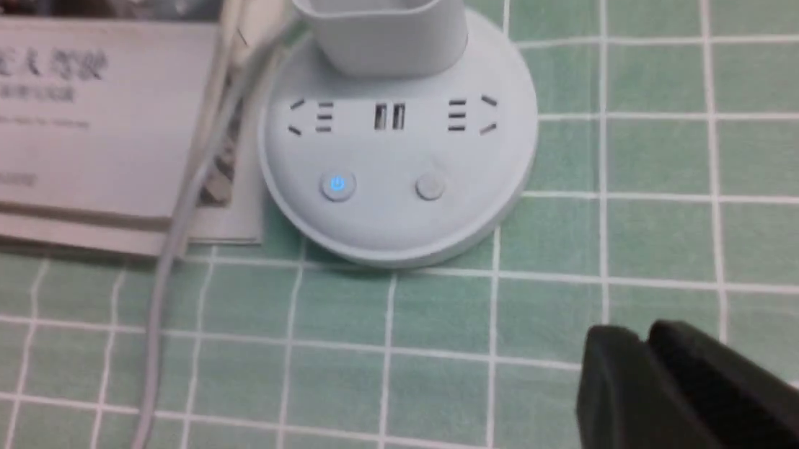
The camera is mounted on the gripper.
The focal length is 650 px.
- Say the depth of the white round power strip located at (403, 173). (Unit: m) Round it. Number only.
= 0.30
